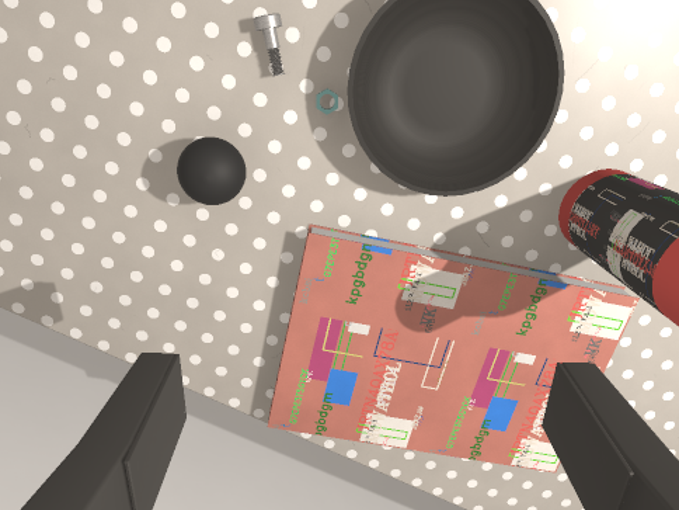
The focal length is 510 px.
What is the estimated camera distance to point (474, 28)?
292 millimetres

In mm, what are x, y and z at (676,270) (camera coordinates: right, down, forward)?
(150, 7, 231)

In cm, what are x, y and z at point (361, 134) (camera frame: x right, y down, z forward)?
(1.2, -6.8, 29.0)

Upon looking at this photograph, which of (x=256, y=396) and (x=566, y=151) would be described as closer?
(x=566, y=151)

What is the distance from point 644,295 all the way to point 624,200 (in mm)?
57

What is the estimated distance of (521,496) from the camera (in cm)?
43.3

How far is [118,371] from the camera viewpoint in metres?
0.756

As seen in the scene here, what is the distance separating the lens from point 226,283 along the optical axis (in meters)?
0.351

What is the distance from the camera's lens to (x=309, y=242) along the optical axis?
323mm

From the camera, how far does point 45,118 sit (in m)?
0.307

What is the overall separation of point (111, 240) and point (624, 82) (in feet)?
1.105

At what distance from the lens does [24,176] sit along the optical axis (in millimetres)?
319

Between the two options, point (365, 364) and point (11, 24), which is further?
point (365, 364)

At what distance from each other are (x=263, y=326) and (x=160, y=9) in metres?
0.209

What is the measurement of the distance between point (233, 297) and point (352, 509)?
0.552 metres

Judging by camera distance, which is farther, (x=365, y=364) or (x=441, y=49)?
(x=365, y=364)

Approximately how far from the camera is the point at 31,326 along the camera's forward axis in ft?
2.428

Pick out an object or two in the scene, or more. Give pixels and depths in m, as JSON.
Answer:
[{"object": "bowl", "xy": [455, 85], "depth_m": 0.305}, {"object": "nut", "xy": [335, 101], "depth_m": 0.303}, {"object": "ball", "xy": [211, 170], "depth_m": 0.283}, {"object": "book", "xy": [435, 347], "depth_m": 0.355}, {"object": "bottle", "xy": [634, 236], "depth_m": 0.263}, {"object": "bolt", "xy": [271, 38], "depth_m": 0.285}]
